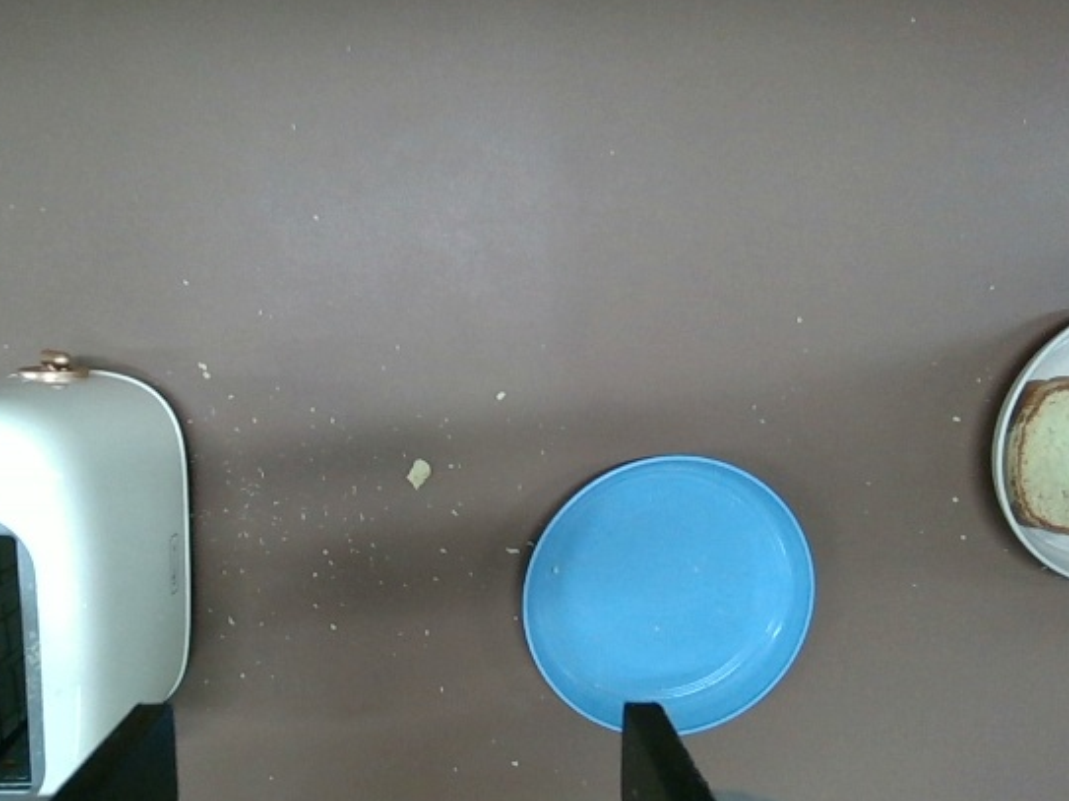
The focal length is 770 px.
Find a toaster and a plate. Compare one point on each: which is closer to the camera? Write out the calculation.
Toaster: at (38, 481), depth ~ 34.6 cm
Plate: at (668, 591), depth ~ 52.7 cm
Compare the depths: 34.6 < 52.7
Answer: toaster
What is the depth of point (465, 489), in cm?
51.6
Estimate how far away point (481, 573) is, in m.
0.526
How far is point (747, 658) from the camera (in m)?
0.533
